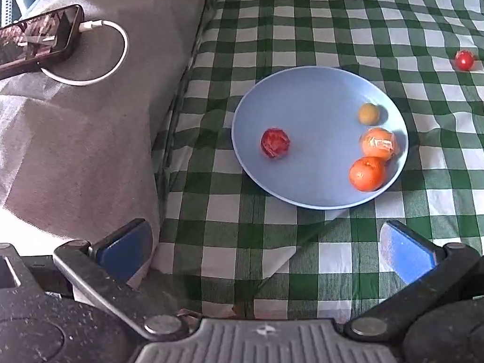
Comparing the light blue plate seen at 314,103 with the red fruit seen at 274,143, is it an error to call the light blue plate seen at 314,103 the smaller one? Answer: yes
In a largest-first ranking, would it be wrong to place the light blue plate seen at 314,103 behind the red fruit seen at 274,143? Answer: yes
